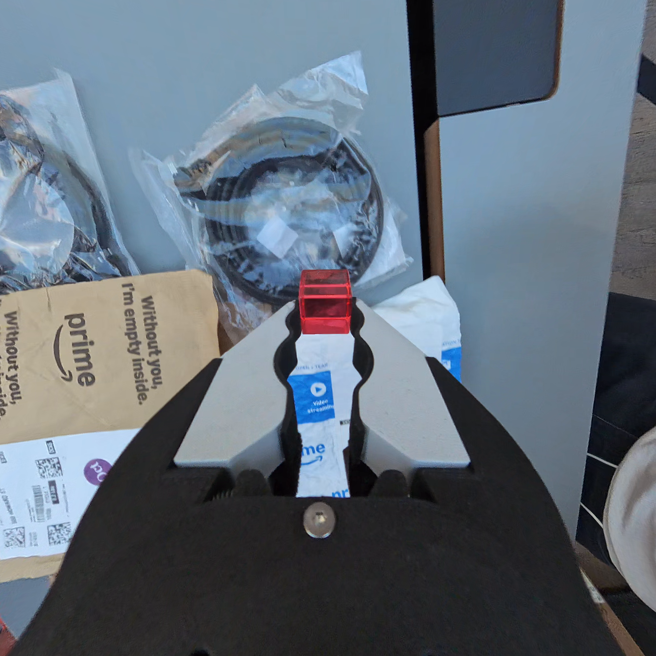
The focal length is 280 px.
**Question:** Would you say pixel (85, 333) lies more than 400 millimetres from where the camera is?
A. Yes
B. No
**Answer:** B

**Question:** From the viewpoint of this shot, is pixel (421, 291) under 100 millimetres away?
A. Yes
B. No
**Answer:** B

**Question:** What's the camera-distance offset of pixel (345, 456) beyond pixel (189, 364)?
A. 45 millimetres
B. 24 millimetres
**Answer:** A

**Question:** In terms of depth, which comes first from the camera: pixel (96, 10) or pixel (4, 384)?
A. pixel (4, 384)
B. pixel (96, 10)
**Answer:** B

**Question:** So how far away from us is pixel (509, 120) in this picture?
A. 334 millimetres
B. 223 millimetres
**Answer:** B

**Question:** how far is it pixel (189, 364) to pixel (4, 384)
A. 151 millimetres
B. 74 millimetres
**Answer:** A

